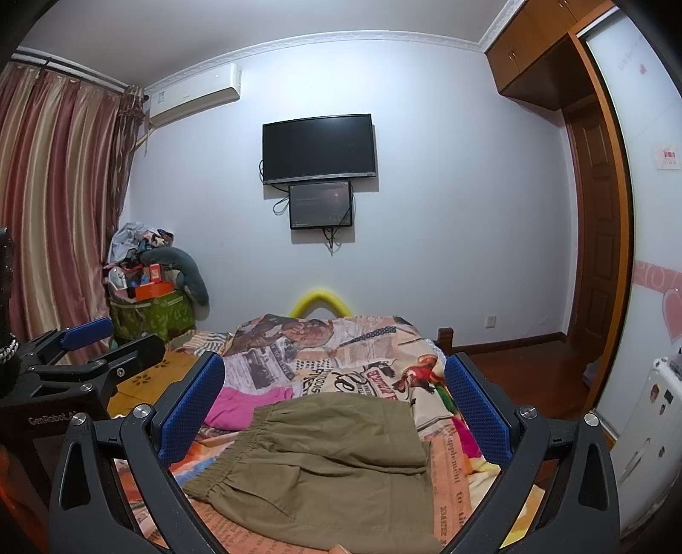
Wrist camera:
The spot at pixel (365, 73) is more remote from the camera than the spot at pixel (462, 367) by 1.33 m.
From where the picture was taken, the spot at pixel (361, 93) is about 1.48 m away.
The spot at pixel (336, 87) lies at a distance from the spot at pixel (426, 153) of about 0.79 m.
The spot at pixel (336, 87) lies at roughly 1.48 m from the camera.
